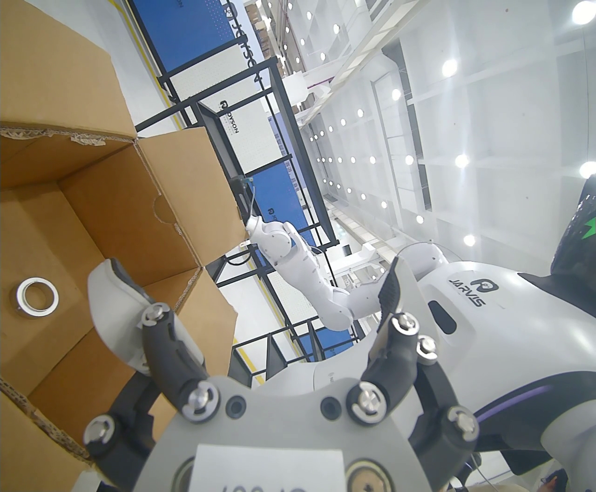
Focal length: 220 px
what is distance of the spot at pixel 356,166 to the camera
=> 621.5 centimetres
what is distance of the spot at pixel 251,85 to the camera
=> 260.0 centimetres
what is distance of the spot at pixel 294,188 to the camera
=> 309.3 centimetres
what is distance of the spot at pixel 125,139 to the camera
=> 30.7 centimetres
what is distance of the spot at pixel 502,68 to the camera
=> 294.9 centimetres
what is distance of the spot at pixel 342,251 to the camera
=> 624.9 centimetres
